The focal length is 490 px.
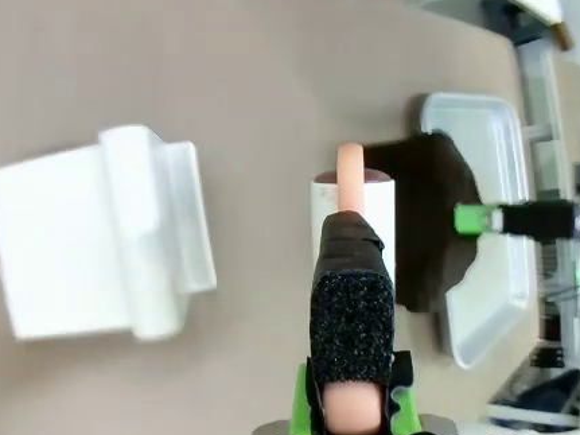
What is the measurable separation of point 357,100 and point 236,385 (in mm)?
310

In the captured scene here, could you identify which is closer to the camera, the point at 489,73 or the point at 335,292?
the point at 335,292

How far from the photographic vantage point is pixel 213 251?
1.218ft

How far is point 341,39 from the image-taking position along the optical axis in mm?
490

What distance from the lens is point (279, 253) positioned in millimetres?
416

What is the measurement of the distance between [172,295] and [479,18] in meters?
3.62

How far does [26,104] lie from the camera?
0.902 feet

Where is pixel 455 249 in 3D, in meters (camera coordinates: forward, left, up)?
(0.401, -0.141, -0.027)

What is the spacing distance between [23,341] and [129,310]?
90mm

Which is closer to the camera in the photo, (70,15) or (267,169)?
(70,15)

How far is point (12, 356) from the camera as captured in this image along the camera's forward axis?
26.0cm

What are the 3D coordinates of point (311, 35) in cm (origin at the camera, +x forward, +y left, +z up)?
(45.9, -2.0, 17.9)

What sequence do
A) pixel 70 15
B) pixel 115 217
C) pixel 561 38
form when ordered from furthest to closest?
1. pixel 561 38
2. pixel 70 15
3. pixel 115 217

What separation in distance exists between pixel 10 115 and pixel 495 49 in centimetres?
80.2

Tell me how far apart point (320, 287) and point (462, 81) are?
66.8 cm

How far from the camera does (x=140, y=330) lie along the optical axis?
24.0 centimetres

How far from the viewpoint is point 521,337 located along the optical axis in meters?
0.81

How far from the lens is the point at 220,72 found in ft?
1.25

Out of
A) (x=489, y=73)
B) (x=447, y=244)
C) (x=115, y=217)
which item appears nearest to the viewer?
(x=115, y=217)

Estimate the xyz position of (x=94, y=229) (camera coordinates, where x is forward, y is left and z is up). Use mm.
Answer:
(250, 105, -6)

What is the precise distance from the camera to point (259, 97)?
1.344 ft

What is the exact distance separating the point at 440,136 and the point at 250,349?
0.25 meters

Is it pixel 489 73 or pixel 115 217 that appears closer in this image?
pixel 115 217
